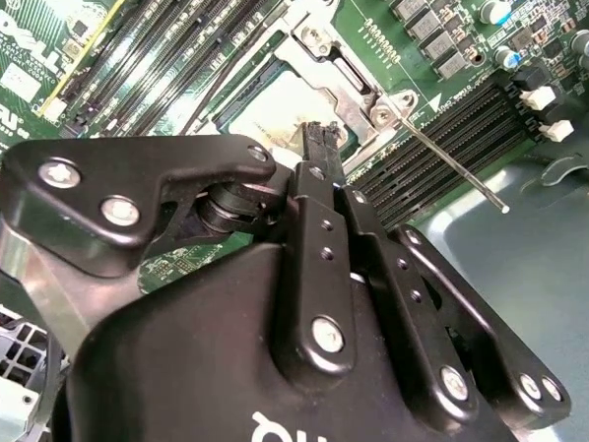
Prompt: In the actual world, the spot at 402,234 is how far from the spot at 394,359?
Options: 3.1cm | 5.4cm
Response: 5.4cm

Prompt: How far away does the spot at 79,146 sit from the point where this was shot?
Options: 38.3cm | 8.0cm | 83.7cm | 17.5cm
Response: 8.0cm

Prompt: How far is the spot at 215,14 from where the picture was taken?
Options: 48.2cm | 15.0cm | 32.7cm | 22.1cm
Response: 15.0cm

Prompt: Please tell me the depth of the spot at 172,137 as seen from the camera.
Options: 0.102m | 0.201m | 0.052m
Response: 0.102m

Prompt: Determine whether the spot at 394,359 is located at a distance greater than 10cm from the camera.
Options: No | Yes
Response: No

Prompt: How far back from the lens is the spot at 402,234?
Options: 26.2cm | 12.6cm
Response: 12.6cm

